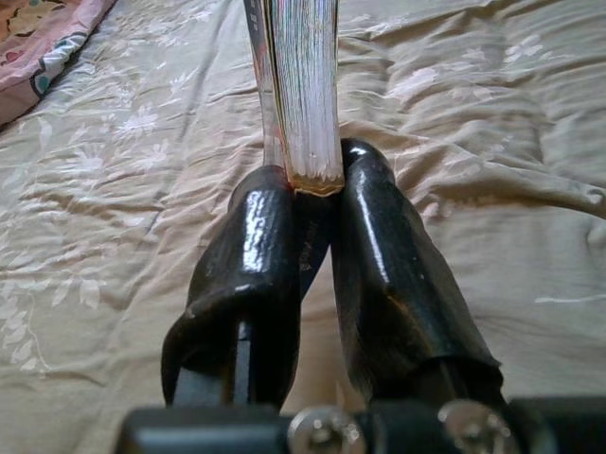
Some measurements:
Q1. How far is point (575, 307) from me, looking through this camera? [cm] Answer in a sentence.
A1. Its depth is about 26.9 cm.

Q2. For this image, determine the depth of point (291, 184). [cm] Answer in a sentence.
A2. It's about 7.7 cm away.

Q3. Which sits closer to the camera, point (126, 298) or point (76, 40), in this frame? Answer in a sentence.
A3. Point (126, 298) is closest.

